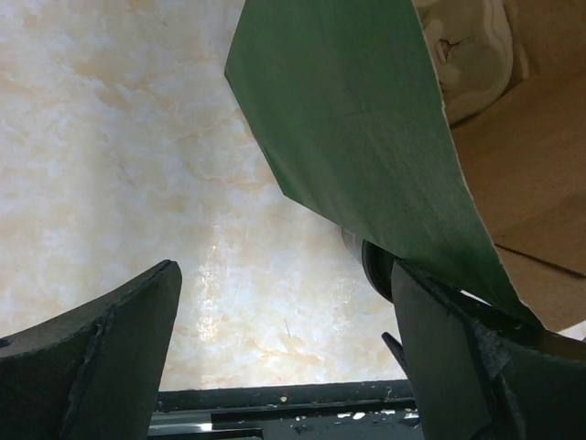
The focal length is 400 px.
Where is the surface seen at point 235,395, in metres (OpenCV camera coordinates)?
(-0.054, 0.166, 0.371)

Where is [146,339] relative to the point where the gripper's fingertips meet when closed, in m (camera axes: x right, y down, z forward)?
(-0.039, 0.015, -0.036)

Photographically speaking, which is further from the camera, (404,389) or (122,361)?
(404,389)

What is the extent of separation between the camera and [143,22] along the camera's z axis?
11.62 inches

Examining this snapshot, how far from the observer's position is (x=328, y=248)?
1.190 ft

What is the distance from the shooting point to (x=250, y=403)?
1.244 feet

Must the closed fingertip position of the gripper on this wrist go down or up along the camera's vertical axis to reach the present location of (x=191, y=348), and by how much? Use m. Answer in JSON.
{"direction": "down", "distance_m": 0.095}

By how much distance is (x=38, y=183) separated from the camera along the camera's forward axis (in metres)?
0.30

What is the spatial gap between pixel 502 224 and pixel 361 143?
0.290 feet

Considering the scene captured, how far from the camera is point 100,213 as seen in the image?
31.2 cm

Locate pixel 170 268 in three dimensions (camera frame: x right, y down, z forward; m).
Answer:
(-0.044, 0.017, 0.140)

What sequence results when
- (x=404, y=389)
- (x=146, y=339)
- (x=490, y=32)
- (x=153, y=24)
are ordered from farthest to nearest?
(x=404, y=389) > (x=490, y=32) > (x=153, y=24) > (x=146, y=339)

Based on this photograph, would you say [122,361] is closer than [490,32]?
Yes

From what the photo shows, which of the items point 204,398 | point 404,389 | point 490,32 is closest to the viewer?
point 490,32

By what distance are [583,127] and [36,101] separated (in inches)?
14.12

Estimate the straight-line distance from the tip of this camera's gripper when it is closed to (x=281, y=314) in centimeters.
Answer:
22.5

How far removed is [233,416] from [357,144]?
1.066 feet

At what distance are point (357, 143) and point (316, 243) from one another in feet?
0.72

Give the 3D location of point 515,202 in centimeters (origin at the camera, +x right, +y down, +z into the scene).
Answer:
(10.8, -0.9, 19.2)

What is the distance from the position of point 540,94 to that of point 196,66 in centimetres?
25.4

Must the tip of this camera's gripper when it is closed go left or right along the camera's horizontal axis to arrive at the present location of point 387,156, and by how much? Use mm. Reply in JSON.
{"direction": "right", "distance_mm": 34}

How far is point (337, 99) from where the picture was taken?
14.5 cm

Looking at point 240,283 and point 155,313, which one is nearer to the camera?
point 155,313

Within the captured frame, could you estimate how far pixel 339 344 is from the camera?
1.258 ft

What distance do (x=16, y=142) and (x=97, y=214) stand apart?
7.7 centimetres

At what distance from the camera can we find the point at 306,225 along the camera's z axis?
0.35m

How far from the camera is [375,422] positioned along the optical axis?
0.41m
